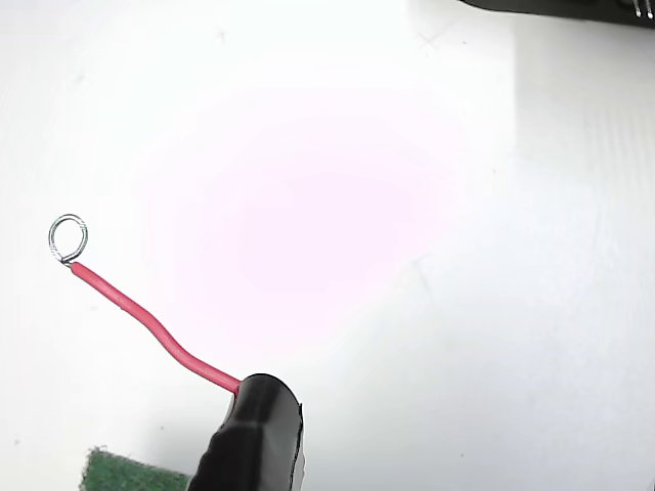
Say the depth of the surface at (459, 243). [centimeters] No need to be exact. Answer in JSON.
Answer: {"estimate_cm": 27}
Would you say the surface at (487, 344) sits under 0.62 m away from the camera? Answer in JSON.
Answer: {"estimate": true}
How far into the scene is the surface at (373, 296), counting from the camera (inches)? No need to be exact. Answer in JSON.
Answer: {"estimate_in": 10}
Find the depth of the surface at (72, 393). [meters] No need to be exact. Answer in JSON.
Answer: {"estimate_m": 0.26}
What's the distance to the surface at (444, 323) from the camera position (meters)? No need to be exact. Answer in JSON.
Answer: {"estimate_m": 0.26}
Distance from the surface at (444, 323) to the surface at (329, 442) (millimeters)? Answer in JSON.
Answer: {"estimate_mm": 60}
